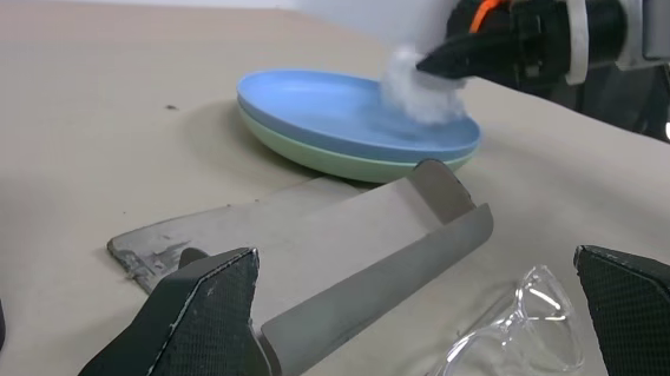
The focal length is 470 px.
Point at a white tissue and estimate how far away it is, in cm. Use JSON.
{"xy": [428, 98], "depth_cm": 32.4}
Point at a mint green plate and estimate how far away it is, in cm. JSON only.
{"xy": [326, 162], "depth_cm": 26.9}
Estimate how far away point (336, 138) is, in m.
0.255
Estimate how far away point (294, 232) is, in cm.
21.3
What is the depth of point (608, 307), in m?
0.088
